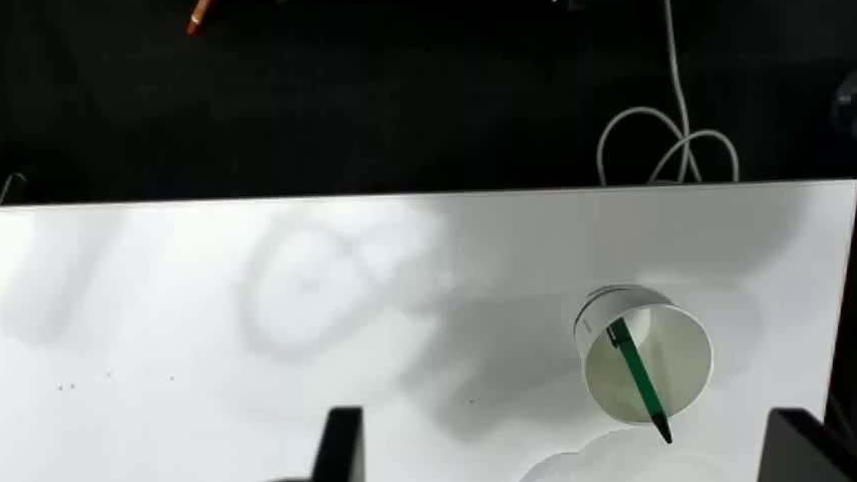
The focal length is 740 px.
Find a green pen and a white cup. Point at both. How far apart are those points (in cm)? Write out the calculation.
Green pen: at (632, 363), depth ≈ 52.7 cm
White cup: at (669, 333), depth ≈ 54.9 cm
Offset in the image plane ≈ 4.0 cm
Depth offset = 54.9 − 52.7 = 2.2 cm
Total distance = √(offset in the image plane² + depth offset²) = √(4.0² + 2.2²) = 4.6 cm
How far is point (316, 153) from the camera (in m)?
1.352
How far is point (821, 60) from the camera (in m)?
1.279
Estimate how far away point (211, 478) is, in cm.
63.6
